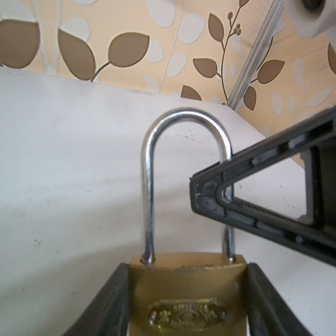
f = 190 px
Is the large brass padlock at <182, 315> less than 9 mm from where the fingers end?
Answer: nope
